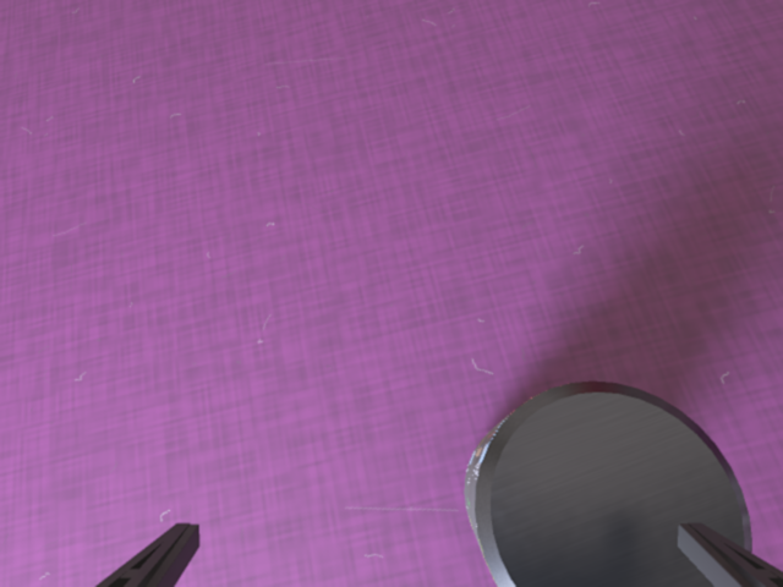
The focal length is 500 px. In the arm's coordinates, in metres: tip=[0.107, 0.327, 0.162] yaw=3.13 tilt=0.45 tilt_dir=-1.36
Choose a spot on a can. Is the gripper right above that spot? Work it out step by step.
Can: at (598, 491)
Where the gripper would land: (443, 498)
Error right in the picture ≈ 0.044 m
Error up in the picture ≈ 0.009 m
Picture right, in the arm's axes = (cos(yaw), sin(yaw)) = (cos(3.13), sin(3.13)) = (-1.000, 0.012)
Picture up, in the arm's axes = (-sin(yaw), cos(yaw)) = (-0.012, -1.000)
Move = error right * picture right + error up * picture up = 0.044 * (-1.000, 0.012) + 0.009 * (-0.012, -1.000) = (-0.044, -0.008) m
Goal = tip + move = (0.107, 0.327) + (-0.044, -0.008) = (0.063, 0.319) m
Distance to move = sqrt((-0.044)^2 + (-0.008)^2) = 0.045 m
Lined up (within 0.02 m)? 0.045 >= 0.02, so no
